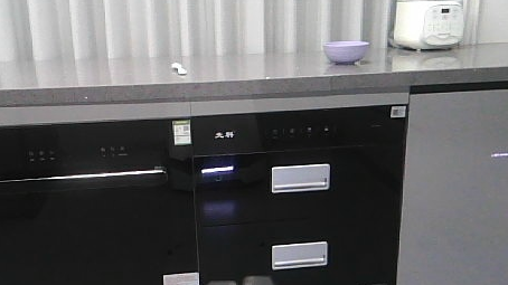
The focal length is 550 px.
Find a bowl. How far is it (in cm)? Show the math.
Pixel: (341, 51)
Edges: (325, 52), (365, 52)
Size in the image = 365 - 325 = 40 px
Actual size: about 11.2 cm
Depth = focal length * actual size / size in the image = 550 * 11.2 / 40 = 154.0 cm
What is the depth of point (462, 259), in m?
1.665
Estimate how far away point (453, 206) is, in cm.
159.9
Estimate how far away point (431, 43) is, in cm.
185.9
